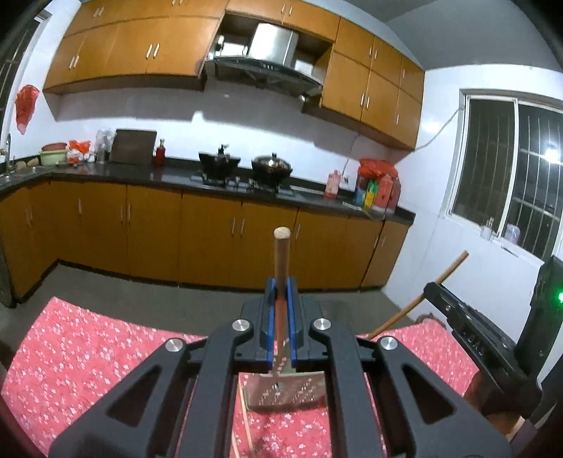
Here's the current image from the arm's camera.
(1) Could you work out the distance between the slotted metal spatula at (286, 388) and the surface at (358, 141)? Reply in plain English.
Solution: Between the slotted metal spatula at (286, 388) and the surface at (358, 141), the distance is 2.22m.
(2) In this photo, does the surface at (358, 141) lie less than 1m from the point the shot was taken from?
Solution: nope
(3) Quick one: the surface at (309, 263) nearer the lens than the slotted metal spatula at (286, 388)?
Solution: nope
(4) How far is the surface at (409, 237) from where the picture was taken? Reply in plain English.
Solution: The depth of the surface at (409, 237) is 1.81m.
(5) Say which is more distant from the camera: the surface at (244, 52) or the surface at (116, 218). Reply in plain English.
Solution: For the surface at (244, 52) versus the surface at (116, 218), the deeper object is the surface at (244, 52).
